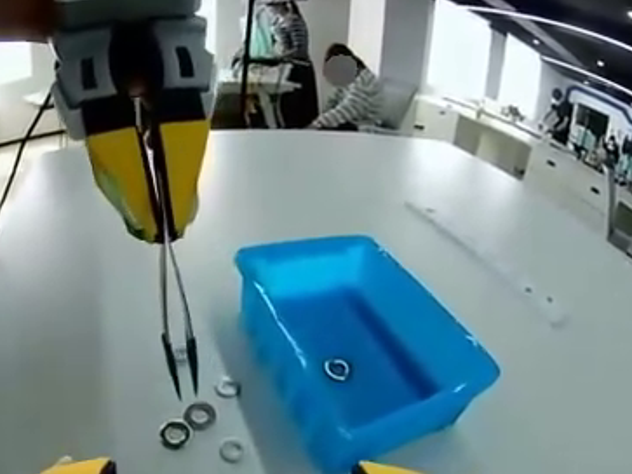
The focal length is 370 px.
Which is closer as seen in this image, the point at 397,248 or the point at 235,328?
the point at 235,328

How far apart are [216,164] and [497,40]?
5847mm

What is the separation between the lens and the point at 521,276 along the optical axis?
43.6 cm

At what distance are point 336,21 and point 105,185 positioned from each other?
4683 mm

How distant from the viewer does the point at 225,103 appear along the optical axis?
259.8 cm

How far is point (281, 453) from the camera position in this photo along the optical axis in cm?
18.0

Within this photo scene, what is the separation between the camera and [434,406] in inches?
6.67

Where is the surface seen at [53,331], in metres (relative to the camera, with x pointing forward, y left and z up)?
(0.221, 0.198, -0.067)

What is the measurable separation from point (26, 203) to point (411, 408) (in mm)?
535

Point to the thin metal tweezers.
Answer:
(166, 314)

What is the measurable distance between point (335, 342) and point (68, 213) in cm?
36.5

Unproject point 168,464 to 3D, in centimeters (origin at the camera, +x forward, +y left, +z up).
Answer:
(15.8, 7.6, -12.1)

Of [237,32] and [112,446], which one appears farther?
[237,32]

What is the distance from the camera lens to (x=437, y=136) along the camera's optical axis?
316.6 centimetres

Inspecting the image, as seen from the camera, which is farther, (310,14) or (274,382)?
(310,14)

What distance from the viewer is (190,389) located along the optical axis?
0.208 meters

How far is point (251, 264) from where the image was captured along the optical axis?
0.820ft

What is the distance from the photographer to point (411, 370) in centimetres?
25.3
